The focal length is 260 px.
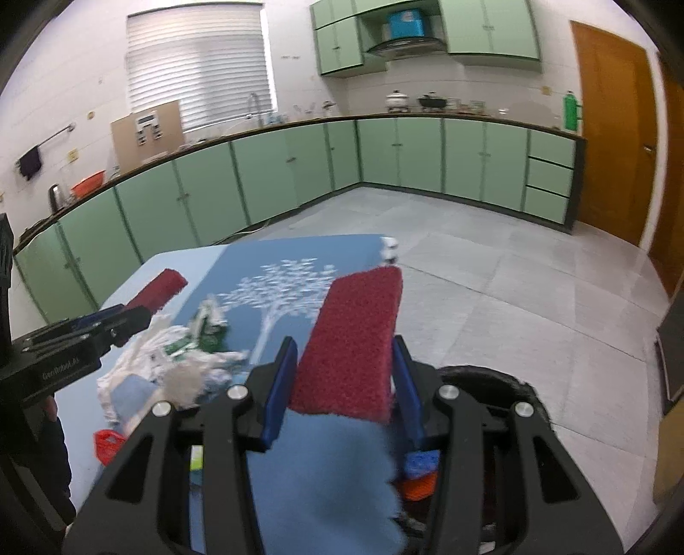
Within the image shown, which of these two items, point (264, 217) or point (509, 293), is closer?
point (509, 293)

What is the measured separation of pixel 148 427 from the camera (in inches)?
2.01

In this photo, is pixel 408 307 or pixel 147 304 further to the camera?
pixel 408 307

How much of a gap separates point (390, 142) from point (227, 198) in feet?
4.996

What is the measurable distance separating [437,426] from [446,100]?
2469 millimetres

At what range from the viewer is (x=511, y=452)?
0.166ft

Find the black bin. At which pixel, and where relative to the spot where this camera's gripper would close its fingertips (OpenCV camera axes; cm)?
(492, 384), offset (28.5, 16.8, 28.9)

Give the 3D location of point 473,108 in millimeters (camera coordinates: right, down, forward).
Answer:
(1038, -1374, 1581)

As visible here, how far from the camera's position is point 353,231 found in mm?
1723

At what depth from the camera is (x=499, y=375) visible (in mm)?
413

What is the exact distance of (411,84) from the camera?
211.0 centimetres

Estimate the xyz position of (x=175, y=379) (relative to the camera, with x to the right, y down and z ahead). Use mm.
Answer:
(-162, 96, 201)

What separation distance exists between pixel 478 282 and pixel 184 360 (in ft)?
3.989

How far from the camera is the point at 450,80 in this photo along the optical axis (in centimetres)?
182.3

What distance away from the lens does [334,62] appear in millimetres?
2075

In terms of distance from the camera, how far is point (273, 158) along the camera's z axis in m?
1.801

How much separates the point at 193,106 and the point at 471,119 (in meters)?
2.249

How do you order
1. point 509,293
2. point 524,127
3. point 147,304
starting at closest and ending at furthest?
point 147,304
point 509,293
point 524,127
